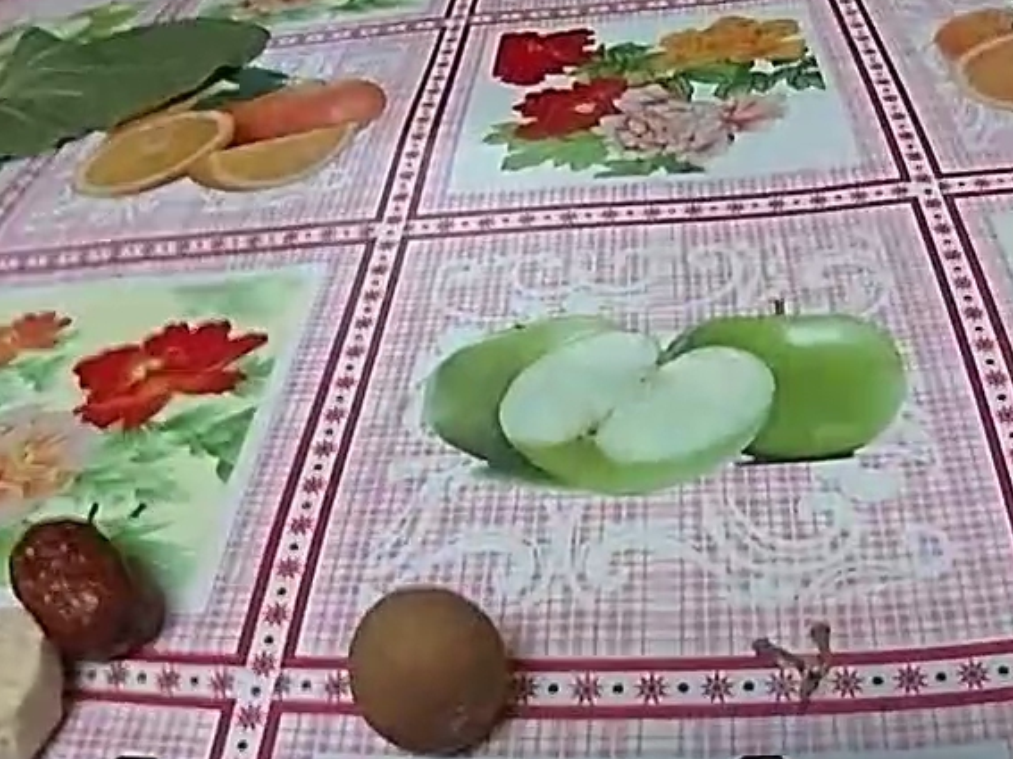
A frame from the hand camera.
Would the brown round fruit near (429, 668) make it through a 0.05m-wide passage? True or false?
True

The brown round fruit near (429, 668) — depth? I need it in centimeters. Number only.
12.1

